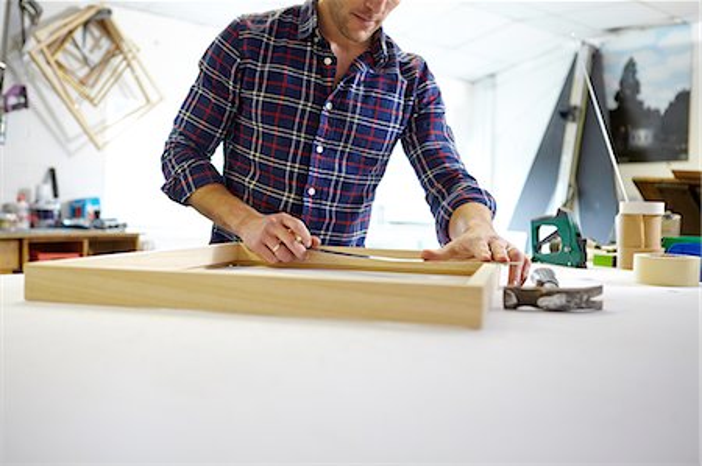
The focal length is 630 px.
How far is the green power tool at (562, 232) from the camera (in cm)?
152.5
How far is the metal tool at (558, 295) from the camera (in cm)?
78.0
